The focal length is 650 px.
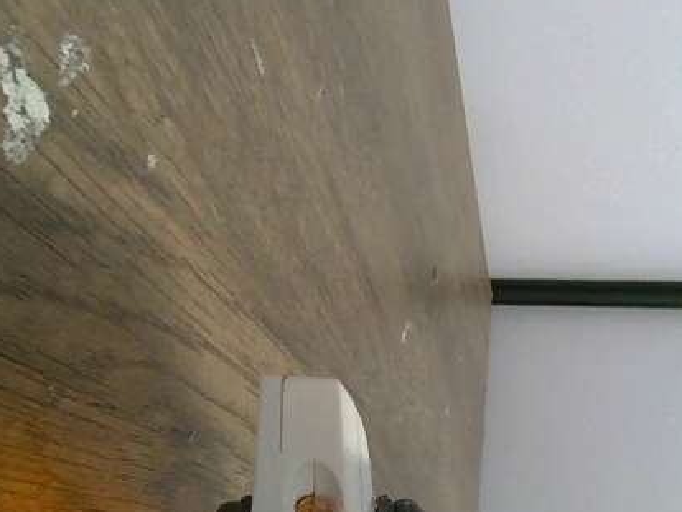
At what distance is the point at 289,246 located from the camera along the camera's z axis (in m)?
0.19

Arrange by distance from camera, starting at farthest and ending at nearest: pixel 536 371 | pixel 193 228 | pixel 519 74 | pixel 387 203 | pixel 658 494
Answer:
1. pixel 536 371
2. pixel 658 494
3. pixel 519 74
4. pixel 387 203
5. pixel 193 228

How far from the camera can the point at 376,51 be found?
290 mm

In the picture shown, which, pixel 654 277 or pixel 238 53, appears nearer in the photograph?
pixel 238 53

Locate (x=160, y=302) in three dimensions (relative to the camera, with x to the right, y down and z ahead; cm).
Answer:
(-3.5, 0.9, 12.4)

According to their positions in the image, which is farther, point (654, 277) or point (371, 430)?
point (654, 277)

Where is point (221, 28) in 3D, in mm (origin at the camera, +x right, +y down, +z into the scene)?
(-27, -52, 151)

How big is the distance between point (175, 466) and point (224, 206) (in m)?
0.06

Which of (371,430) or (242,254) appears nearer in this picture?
(242,254)

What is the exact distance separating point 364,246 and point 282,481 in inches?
7.60

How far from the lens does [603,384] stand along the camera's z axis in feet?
2.75

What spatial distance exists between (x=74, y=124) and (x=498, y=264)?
2.704 ft

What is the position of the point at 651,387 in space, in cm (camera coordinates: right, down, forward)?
(39.4, 16.8, 82.2)

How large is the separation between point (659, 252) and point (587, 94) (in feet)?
0.99

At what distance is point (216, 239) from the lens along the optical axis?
0.15 metres

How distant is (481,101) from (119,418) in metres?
0.58

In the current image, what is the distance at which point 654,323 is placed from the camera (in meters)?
0.87

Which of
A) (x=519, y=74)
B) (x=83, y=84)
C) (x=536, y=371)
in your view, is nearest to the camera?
(x=83, y=84)

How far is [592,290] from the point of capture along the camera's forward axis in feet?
2.93

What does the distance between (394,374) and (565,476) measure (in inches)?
22.21

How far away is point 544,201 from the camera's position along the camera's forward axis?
0.76 metres

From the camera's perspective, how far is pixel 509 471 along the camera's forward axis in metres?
0.80

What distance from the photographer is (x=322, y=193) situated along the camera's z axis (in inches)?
8.60
